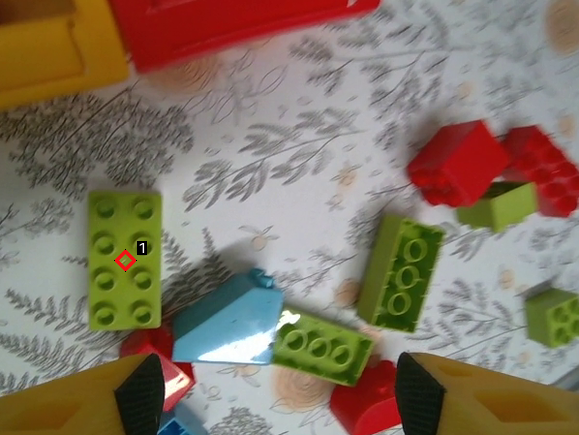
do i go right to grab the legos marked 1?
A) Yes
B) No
B) No
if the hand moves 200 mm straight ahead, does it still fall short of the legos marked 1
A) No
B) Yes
A) No
